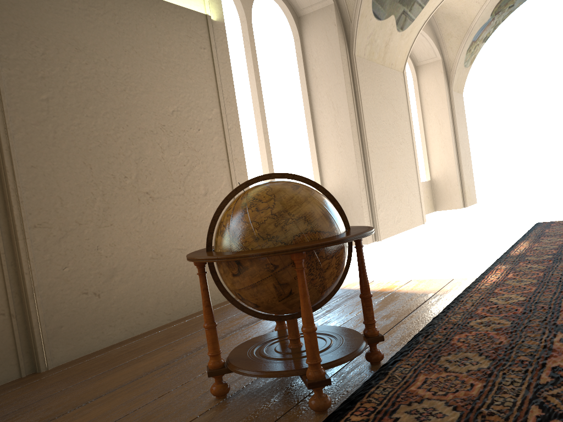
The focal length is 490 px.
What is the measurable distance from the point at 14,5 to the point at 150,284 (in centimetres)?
312

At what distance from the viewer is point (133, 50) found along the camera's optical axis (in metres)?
5.74

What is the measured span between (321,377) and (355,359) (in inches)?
35.7

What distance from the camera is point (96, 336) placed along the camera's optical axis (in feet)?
16.4

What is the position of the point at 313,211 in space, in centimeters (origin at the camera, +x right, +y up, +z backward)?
(20, 6, -301)

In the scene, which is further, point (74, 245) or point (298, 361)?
point (74, 245)

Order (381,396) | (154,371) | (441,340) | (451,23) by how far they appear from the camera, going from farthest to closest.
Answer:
(451,23) > (154,371) > (441,340) > (381,396)

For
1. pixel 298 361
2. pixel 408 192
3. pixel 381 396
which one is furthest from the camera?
pixel 408 192

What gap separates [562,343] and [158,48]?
532cm

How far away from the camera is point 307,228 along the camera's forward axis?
2942mm

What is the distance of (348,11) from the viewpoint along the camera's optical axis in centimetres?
1050

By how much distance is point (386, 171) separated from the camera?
11653 mm

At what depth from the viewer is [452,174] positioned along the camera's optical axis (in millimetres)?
17126

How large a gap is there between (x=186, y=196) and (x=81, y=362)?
7.86 feet

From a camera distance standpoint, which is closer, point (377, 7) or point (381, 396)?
point (381, 396)

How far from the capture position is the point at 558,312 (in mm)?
3936

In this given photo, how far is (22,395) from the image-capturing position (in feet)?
12.9

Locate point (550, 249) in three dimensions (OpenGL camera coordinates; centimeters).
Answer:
(372, -39, -674)

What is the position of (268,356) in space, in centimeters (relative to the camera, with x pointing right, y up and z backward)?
(-9, -90, -322)

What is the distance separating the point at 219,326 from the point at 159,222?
1471 millimetres

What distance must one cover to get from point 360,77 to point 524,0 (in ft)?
32.4

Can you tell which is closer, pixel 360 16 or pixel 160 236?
pixel 160 236

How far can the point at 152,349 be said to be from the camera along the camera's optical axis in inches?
186
